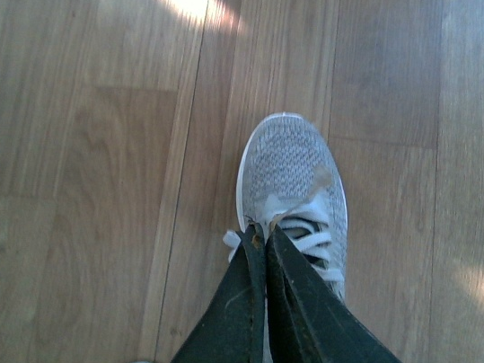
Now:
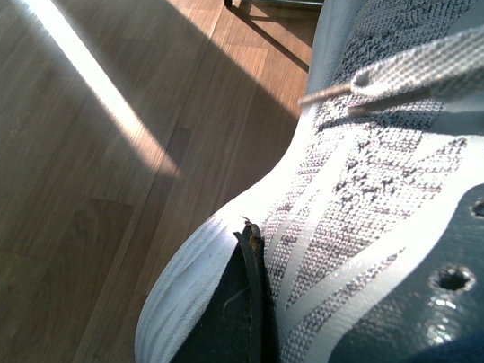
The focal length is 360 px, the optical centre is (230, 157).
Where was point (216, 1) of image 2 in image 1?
out of view
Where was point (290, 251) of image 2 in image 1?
moved
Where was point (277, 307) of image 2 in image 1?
on the gripper
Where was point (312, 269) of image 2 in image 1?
moved
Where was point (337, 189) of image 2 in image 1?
moved
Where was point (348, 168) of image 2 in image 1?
moved
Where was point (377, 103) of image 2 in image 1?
moved
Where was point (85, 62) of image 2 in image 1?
out of view
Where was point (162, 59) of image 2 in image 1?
out of view
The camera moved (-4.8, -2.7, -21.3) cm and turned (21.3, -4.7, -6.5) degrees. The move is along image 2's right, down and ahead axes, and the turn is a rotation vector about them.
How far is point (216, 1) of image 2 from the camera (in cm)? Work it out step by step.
Same point in image 1: out of view, so can't triangulate
Depth ≈ 85.9 cm
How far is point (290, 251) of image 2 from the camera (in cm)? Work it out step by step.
Same point in image 1: it moved, so can't triangulate
Depth ≈ 8.1 cm
